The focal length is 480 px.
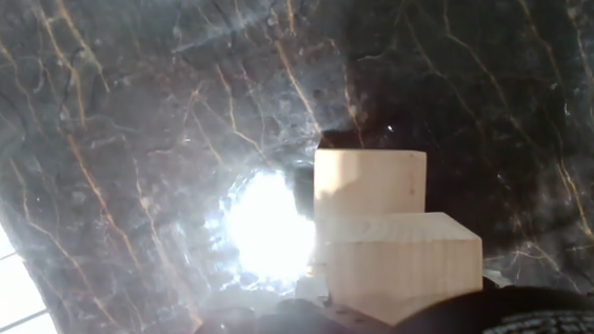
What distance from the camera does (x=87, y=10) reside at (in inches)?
12.15

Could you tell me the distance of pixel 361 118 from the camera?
0.303 meters

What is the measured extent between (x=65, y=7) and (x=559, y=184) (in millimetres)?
332

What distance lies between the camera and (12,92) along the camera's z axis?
1.029 ft

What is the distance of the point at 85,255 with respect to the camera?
31.7 cm

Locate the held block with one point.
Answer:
[402,260]

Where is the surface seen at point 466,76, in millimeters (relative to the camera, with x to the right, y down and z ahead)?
(106, -57, 298)

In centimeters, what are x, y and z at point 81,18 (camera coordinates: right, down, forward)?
(-13.6, -9.4, 30.9)

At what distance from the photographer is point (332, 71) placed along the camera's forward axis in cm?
30.2

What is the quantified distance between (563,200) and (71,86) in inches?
12.67

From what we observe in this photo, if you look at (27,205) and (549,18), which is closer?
(549,18)

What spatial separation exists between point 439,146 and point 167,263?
7.54 inches

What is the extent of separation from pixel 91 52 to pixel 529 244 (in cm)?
30.5

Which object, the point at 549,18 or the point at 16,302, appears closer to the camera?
the point at 549,18

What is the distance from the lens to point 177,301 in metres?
0.316

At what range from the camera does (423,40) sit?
29.8 cm

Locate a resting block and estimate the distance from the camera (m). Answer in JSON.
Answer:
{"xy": [370, 184], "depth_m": 0.247}

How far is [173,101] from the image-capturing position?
12.17 inches
